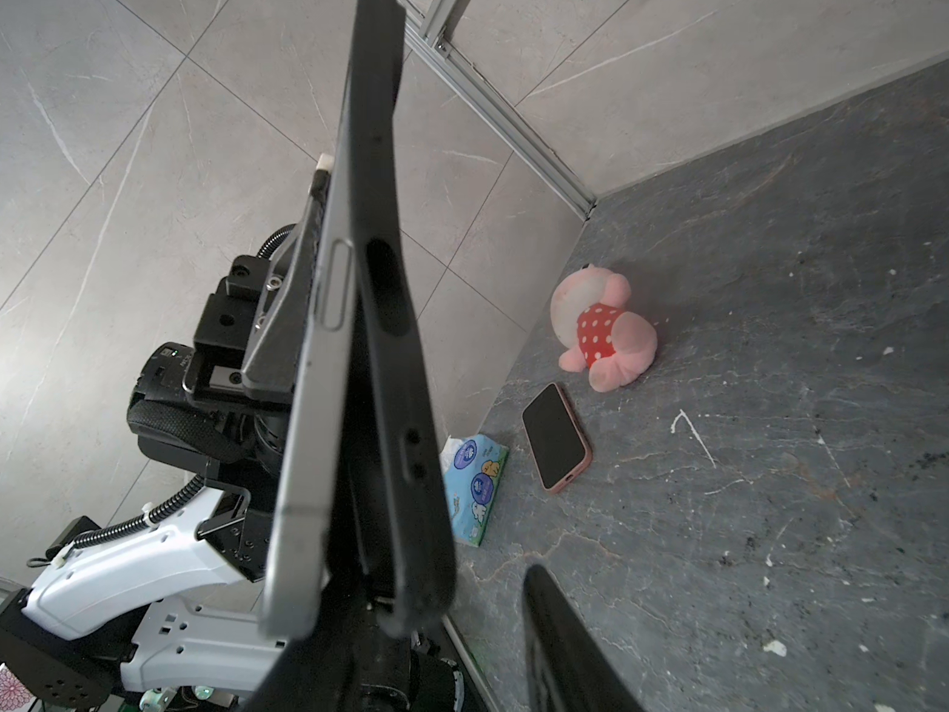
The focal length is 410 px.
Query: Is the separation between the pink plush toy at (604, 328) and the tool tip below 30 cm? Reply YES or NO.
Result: NO
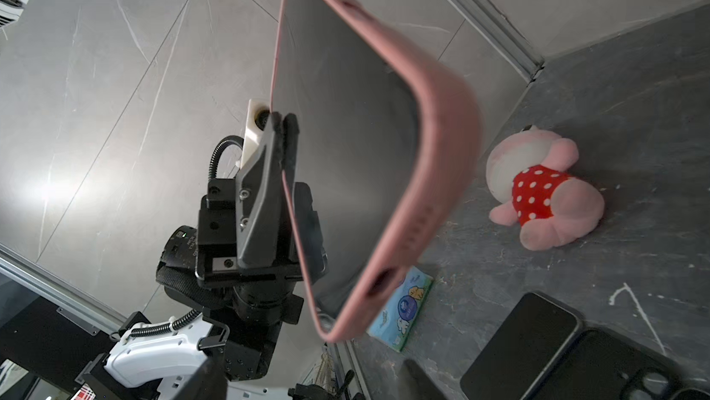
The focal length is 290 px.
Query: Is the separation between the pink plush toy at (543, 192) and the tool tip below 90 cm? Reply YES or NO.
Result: YES
